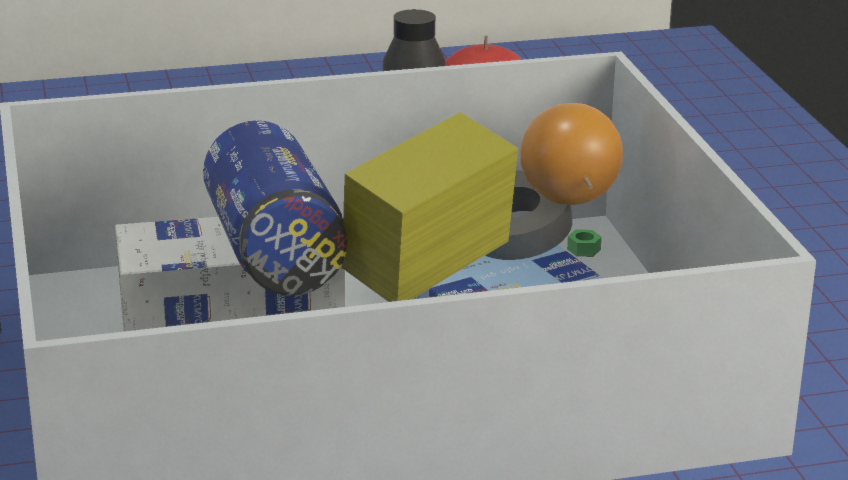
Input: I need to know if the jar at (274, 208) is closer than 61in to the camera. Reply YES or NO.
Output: YES.
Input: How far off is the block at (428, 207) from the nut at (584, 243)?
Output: I'd say 10.5in.
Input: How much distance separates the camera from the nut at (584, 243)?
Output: The nut at (584, 243) sits about 46.3in away.
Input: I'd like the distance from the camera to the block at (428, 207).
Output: About 36.6in from the camera.
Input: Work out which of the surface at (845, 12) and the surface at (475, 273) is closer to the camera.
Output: The surface at (475, 273) is closer to the camera.
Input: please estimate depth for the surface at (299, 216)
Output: 37.0in or so.
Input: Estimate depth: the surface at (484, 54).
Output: Approximately 51.9in.
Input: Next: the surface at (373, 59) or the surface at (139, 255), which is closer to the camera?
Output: That's the surface at (139, 255).
